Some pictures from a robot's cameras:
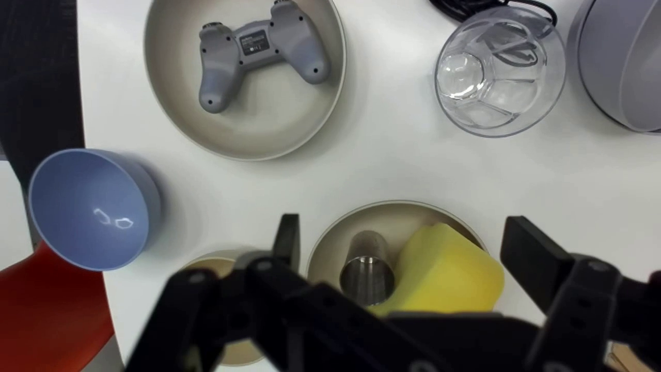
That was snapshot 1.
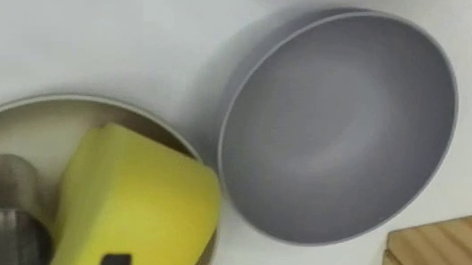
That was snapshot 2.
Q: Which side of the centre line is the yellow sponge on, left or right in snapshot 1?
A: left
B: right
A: B
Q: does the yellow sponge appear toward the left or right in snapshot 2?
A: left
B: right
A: A
